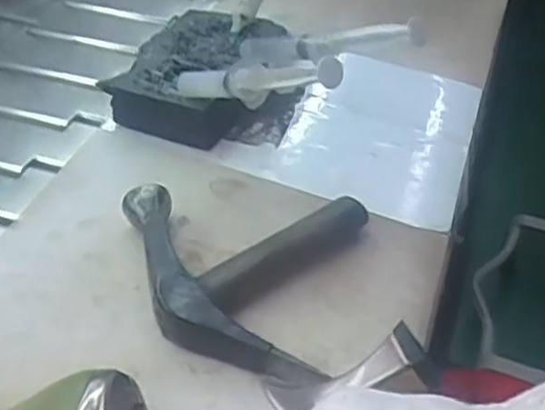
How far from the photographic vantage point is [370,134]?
1.624 feet

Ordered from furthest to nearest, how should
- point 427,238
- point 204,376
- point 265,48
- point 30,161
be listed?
point 30,161 > point 265,48 > point 427,238 > point 204,376

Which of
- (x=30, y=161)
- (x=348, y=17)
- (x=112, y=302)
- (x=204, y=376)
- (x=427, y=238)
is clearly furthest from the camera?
(x=348, y=17)

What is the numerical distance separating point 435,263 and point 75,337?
20.3 cm

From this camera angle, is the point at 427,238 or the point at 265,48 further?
the point at 265,48

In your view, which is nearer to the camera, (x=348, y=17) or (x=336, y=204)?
(x=336, y=204)

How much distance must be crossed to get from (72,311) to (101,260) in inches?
1.51

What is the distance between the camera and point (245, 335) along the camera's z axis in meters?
0.337

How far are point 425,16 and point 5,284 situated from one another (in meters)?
0.487

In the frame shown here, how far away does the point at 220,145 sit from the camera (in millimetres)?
478

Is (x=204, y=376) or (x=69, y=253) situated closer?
(x=204, y=376)

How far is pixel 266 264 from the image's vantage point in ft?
1.256

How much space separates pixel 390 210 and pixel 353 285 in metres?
0.067

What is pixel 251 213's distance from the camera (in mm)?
432

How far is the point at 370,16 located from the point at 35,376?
0.499 metres

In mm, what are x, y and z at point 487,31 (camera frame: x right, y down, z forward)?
(226, -182, 725)

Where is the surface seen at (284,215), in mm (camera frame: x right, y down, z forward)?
(8, 6, 431)

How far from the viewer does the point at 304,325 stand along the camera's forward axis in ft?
1.201

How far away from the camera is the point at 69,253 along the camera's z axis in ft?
1.322

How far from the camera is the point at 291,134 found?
0.488 m

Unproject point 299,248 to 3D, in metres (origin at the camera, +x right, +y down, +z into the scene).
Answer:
(0.015, 0.024, 0.395)

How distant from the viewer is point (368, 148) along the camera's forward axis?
0.483m

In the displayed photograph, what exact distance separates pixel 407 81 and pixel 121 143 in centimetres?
22.3
